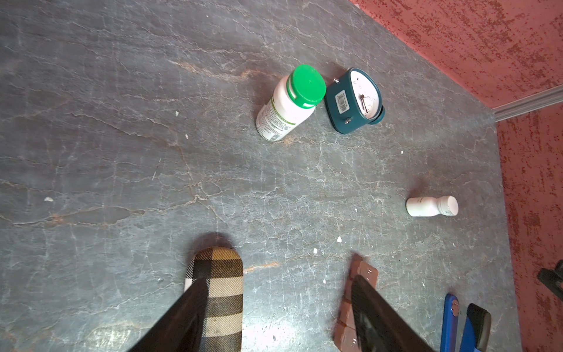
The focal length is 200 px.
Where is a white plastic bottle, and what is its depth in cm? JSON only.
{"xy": [300, 91], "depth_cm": 20.1}
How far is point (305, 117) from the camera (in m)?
0.23
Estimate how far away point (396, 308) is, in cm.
34.6
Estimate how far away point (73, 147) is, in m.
0.20
